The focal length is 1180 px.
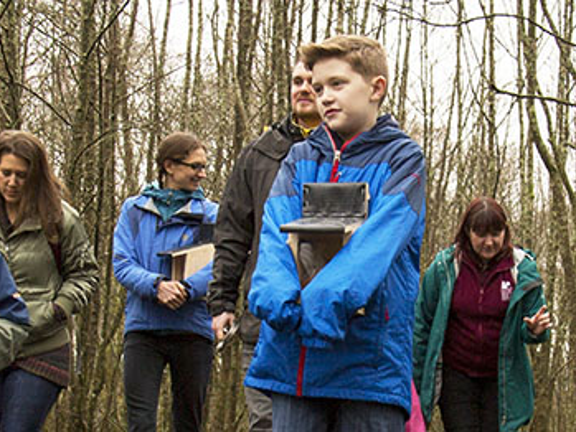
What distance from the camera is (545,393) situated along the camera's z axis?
815cm

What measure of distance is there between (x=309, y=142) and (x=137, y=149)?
6750 mm

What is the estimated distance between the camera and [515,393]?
447 centimetres

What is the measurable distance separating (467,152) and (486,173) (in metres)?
0.98

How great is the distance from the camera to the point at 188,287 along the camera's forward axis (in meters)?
4.35

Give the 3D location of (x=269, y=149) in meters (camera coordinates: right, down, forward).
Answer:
(-0.06, -0.20, 3.53)

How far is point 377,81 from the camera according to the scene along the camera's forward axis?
312cm

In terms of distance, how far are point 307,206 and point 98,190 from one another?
2.50 metres

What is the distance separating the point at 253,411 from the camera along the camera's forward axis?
154 inches

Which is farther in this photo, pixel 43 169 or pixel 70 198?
pixel 70 198

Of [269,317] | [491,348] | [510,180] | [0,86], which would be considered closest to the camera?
[269,317]

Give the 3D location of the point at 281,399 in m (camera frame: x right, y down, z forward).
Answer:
(-0.02, 0.46, 2.94)

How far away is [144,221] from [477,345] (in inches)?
54.1

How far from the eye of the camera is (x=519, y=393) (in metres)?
4.47

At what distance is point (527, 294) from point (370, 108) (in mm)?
1725

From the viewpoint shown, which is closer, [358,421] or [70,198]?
[358,421]

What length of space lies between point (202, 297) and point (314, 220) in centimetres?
166

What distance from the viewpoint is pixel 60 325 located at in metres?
3.84

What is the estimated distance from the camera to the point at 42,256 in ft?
12.9

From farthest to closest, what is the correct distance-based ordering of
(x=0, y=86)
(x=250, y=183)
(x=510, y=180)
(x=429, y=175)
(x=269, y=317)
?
(x=510, y=180) → (x=429, y=175) → (x=0, y=86) → (x=250, y=183) → (x=269, y=317)

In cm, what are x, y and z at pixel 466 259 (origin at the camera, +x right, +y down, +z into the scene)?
(69, 17, 471)

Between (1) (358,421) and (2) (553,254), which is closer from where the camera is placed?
(1) (358,421)

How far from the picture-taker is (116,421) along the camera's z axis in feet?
25.0
